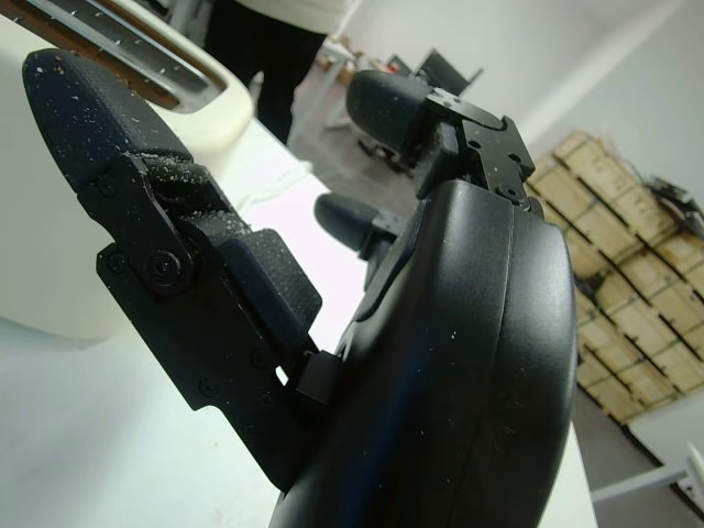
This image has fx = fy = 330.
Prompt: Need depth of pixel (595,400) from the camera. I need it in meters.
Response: 2.819 m

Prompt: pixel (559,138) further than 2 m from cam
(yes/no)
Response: yes

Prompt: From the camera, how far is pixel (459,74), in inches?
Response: 116.7 in

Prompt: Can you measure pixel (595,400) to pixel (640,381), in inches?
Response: 15.0 in

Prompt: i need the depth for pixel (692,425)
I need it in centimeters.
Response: 257.6 cm

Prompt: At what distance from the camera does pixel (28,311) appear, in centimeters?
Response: 19.3 cm

